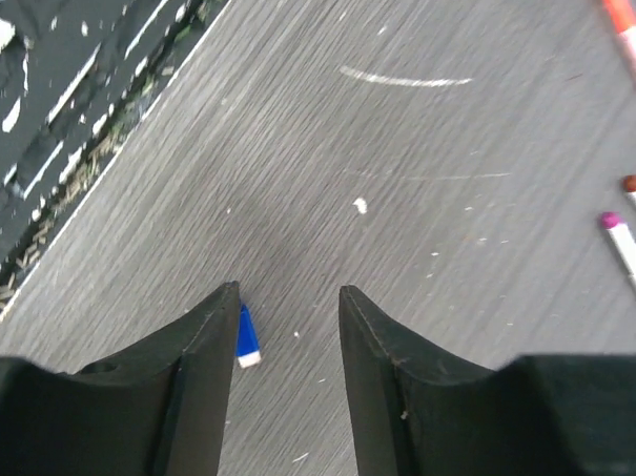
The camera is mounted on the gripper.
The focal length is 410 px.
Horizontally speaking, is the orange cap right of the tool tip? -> yes
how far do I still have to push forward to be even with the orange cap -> around 18.9cm
